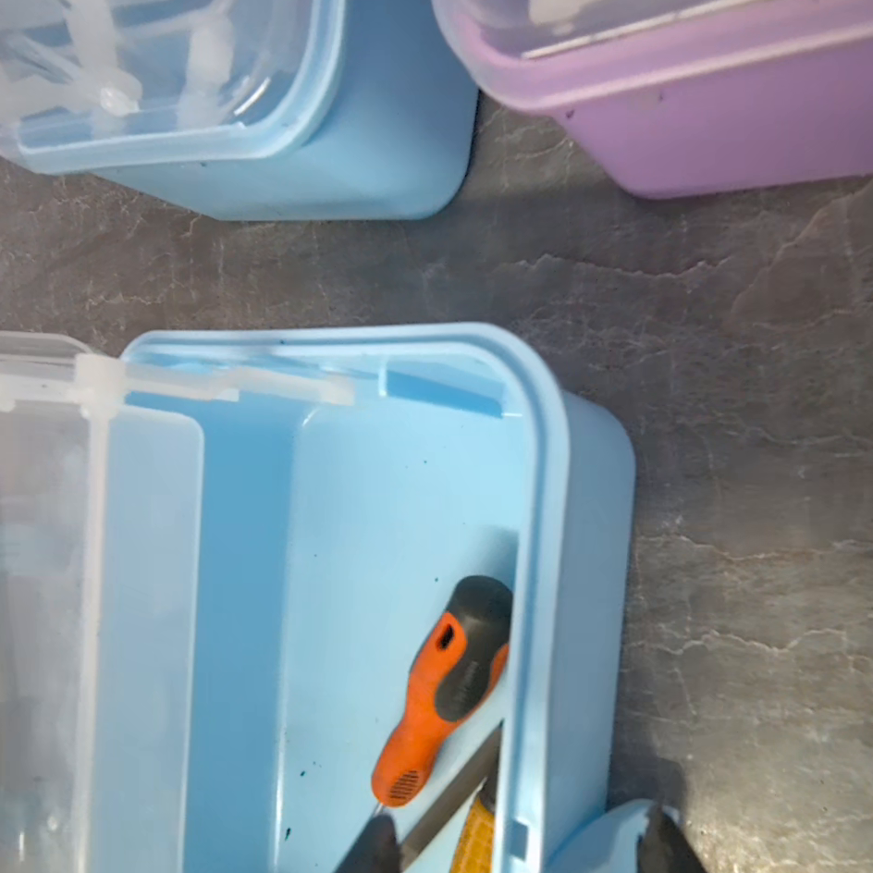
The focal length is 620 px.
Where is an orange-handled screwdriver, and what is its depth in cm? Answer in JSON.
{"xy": [462, 657], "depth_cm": 17.3}
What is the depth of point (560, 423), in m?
0.122
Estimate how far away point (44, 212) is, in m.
0.344
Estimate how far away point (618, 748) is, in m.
0.187
